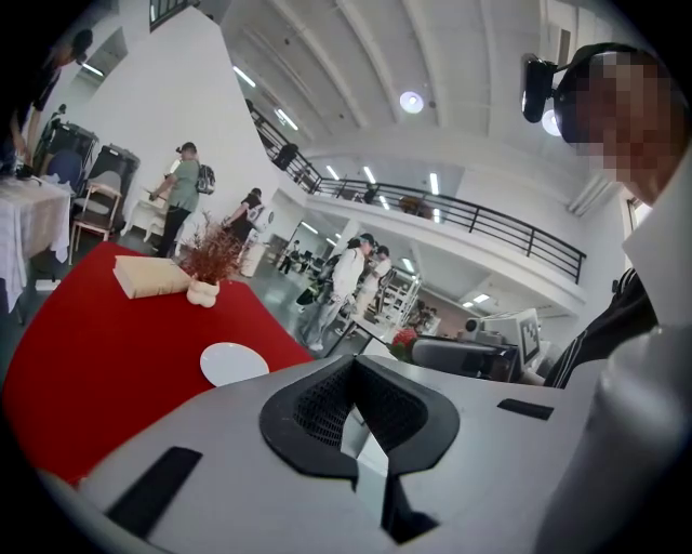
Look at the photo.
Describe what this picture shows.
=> A gripper is in front of a red-topped table holding a thick book, a small white vase of dried reddish-brown plants and a white disc like a plate, with several people standing in a big white hall behind it.
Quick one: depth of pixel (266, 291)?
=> About 2.92m.
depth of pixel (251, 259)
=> About 2.94m.
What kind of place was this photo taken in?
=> It was taken in a large indoor hall with white walls, a high ceiling and an upper balcony.
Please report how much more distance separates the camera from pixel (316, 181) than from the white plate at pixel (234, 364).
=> About 4.80m.
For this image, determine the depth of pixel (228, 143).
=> About 1.94m.
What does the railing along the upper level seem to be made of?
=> It seems to be made of dark metal.
